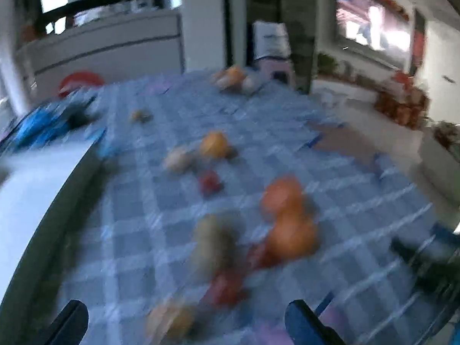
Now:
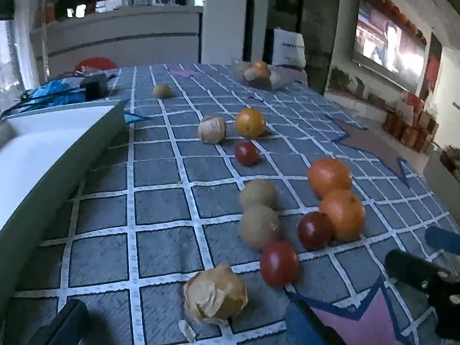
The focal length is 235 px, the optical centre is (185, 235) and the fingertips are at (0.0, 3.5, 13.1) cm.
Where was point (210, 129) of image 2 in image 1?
[173, 162]
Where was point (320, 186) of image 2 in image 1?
[272, 210]
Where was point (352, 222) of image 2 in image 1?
[301, 244]
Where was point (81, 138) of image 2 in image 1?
[64, 186]
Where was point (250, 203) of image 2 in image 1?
[203, 239]
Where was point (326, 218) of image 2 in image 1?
[275, 242]
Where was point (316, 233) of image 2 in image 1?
[263, 257]
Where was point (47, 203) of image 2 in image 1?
[42, 250]
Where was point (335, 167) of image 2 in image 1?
[289, 189]
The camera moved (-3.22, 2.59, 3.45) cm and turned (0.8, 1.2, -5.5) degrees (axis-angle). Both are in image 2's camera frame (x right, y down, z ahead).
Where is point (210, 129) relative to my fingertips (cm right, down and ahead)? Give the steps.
Same point in image 1: (173, 162)
Lens distortion: too large to triangulate
Depth by eye ≈ 20.9 cm
Right of the camera ≈ 2.3 cm
Down from the camera ≈ -10.2 cm
From the fingertips = (right, down, depth) − fingertips = (2.3, -10.2, 20.9) − (0.0, 3.5, 13.1) = (2.3, -13.7, 7.8) cm
Between the fingers? no
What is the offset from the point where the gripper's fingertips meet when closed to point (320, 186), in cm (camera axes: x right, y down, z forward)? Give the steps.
Same point in image 1: (272, 210)
Lens distortion: too large to triangulate
Depth by eye ≈ 16.4 cm
Right of the camera ≈ 10.8 cm
Down from the camera ≈ -3.9 cm
From the fingertips = (right, down, depth) − fingertips = (10.8, -3.9, 16.4) − (0.0, 3.5, 13.1) = (10.8, -7.4, 3.3) cm
Between the fingers? no
